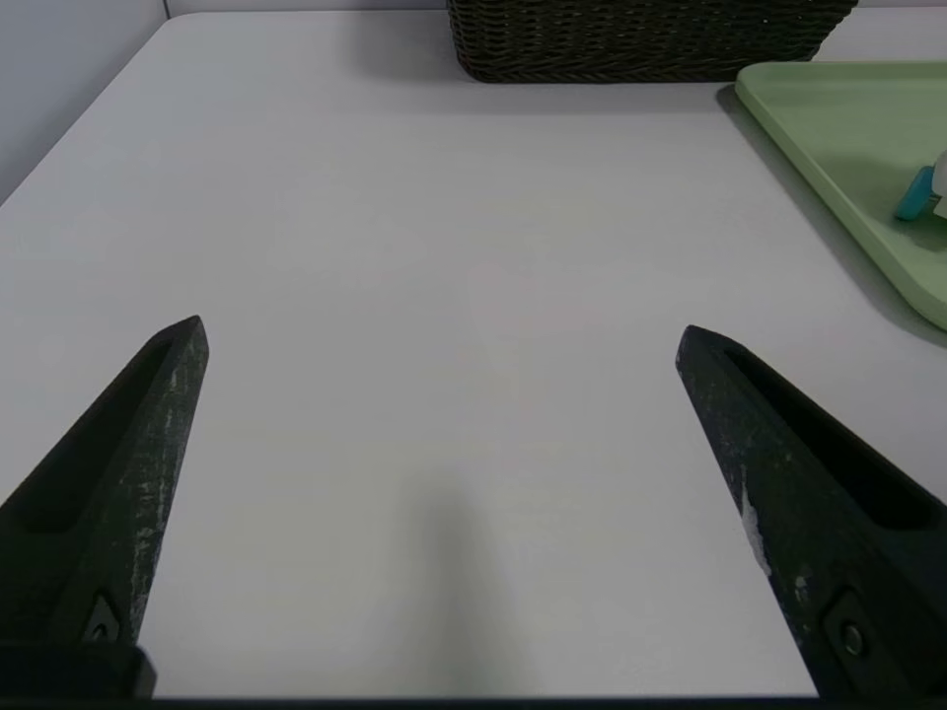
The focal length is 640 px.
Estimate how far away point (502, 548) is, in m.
0.189
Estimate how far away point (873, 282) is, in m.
0.275
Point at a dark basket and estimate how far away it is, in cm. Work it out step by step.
Location: (526, 40)
Edge pixels: (454, 41), (821, 41)
Apparent span = 821 - 454 = 367 px
True span ≈ 23.5 cm
Depth = focal length · true span / apparent span = 640 · 23.5 / 367 = 41.0 cm
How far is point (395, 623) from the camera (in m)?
0.174
